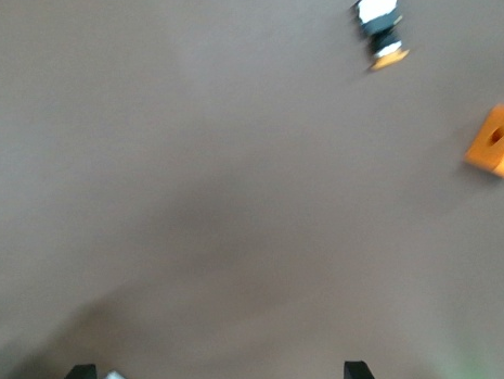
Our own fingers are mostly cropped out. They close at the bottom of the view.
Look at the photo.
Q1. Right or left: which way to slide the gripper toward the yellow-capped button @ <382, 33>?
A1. right

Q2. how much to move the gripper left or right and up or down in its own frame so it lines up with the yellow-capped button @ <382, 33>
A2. right 163 millimetres, up 229 millimetres

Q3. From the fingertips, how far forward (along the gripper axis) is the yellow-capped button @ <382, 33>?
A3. ~328 millimetres

